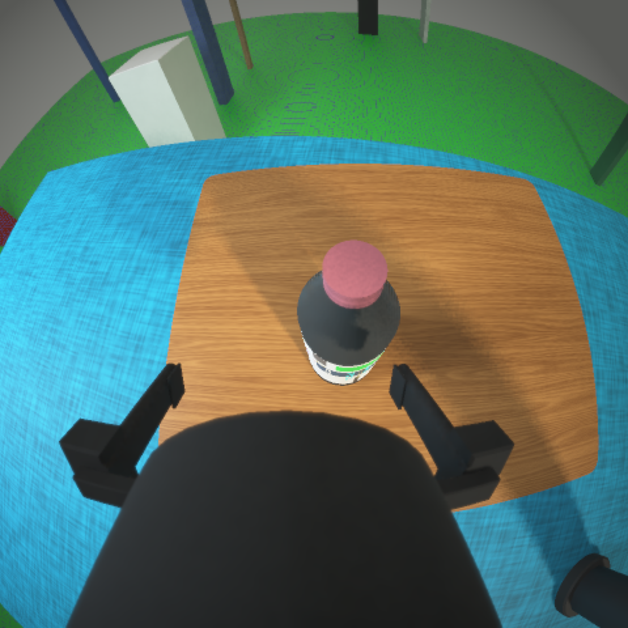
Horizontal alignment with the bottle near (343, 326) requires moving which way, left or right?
Right
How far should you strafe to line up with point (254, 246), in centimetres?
Left 3.9 centimetres
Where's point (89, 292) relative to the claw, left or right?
Left
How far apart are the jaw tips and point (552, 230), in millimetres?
Approx. 444 millimetres
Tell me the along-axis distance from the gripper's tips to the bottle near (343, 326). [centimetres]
Approx. 2.9 centimetres
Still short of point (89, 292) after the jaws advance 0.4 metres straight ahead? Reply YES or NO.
NO
